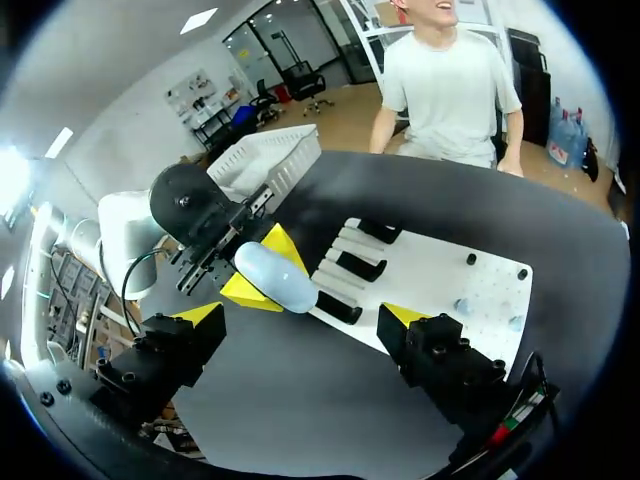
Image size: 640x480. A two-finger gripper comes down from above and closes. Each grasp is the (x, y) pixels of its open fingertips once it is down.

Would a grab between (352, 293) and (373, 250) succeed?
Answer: Yes

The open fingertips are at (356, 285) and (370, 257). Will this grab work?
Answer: Yes

